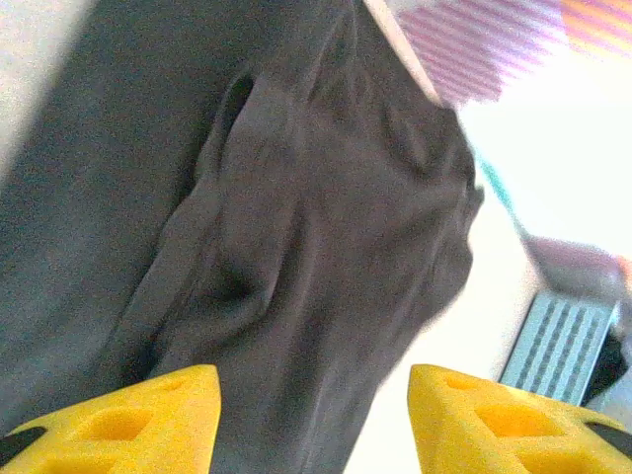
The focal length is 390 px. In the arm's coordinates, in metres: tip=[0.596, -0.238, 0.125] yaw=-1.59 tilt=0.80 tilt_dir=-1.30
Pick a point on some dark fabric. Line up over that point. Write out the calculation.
Dark fabric: pixel (269, 232)
Where the gripper would land: (146, 284)
Gap right in the picture ≈ 0.064 m
Gap up in the picture ≈ 0.012 m
Picture right, in the arm's axes = (cos(yaw), sin(yaw)) = (cos(-1.59), sin(-1.59)) = (-0.019, -1.000)
Picture up, in the arm's axes = (-sin(yaw), cos(yaw)) = (1.000, -0.019)
Move = gap right × picture right + gap up × picture up = 0.064 × (-0.019, -1.000) + 0.012 × (1.000, -0.019) = (0.011, -0.064) m
Goal = tip + move = (0.596, -0.238) + (0.011, -0.064) = (0.607, -0.302) m
Length of the move = √(0.011² + (-0.064)²) = 0.065 m
Lined up already (within 0.02 m)? 0.065 ≥ 0.02, so no
